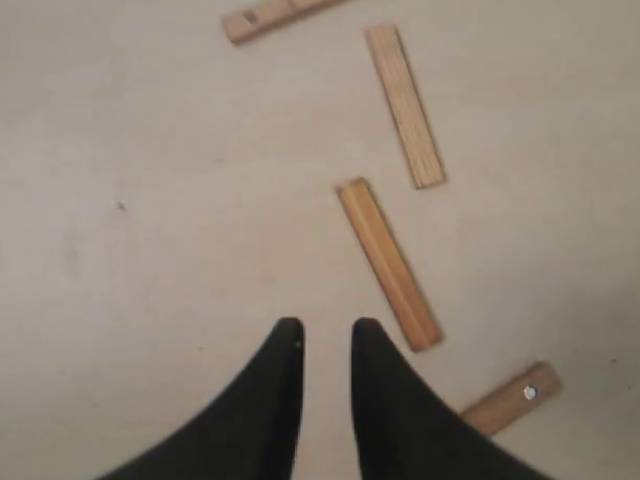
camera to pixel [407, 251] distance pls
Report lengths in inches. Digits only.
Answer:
12
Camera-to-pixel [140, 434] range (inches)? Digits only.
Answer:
11
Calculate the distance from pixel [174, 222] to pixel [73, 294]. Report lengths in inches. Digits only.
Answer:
3
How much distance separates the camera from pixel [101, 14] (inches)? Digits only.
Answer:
13
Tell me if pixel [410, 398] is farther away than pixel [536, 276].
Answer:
No.
